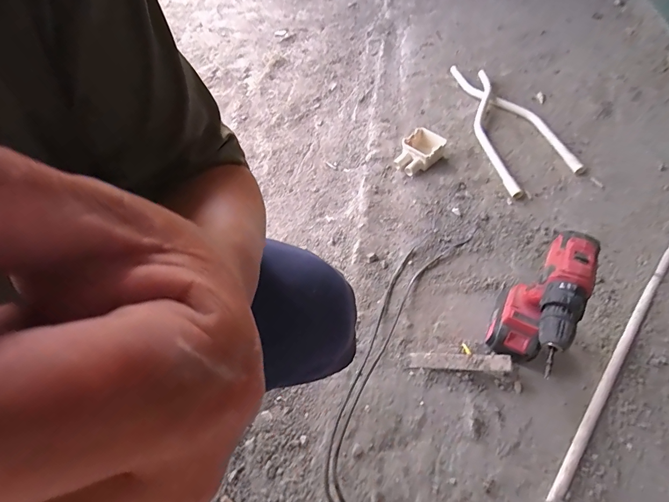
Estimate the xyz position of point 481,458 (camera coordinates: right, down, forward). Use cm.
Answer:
(22.3, 31.3, 55.1)

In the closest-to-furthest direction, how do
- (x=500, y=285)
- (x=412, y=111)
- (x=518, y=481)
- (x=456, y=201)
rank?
(x=518, y=481), (x=500, y=285), (x=456, y=201), (x=412, y=111)

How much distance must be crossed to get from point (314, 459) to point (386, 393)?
0.500 ft

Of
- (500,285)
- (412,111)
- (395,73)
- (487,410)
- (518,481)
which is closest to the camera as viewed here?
(518,481)

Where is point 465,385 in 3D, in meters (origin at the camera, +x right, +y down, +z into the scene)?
(0.217, 0.222, 0.605)

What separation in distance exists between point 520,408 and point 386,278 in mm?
317

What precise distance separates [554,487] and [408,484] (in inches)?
8.09

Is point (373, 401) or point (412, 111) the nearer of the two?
point (373, 401)

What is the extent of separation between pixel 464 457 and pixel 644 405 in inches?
11.54

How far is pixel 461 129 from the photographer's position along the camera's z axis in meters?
0.966

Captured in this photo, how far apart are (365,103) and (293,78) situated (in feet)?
0.988

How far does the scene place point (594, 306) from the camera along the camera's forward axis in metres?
0.663

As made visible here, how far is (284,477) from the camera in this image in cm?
56.1

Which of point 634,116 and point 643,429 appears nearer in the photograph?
point 643,429

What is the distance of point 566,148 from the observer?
86.7 centimetres

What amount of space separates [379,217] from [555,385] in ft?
1.507

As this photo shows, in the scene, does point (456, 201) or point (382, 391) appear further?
point (456, 201)

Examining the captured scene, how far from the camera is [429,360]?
0.624 m

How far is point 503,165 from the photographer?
88.7 centimetres

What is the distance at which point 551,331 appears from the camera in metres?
0.416

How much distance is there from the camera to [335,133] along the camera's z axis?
1.058 meters

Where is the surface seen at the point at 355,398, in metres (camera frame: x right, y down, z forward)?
(0.037, 0.247, 0.612)

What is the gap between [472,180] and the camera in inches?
34.10
